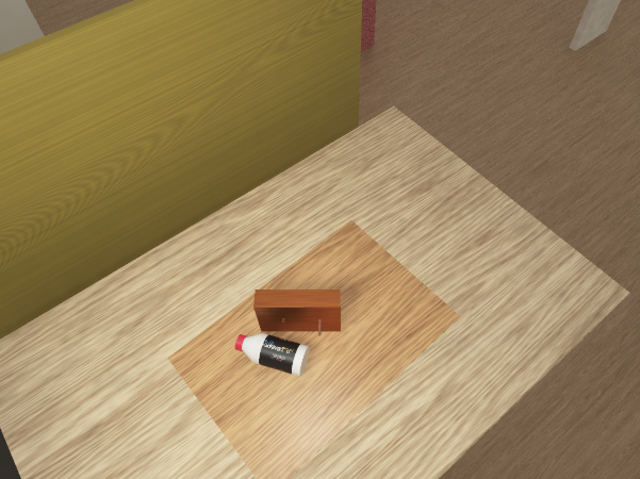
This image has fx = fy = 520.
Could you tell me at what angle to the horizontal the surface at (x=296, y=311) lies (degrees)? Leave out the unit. 87
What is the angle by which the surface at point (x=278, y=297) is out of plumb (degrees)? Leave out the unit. 90
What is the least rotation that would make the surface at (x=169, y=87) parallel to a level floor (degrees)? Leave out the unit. 90
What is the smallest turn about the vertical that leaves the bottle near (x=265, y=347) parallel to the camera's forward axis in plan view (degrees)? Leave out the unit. 69
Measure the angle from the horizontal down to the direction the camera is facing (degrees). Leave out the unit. 57
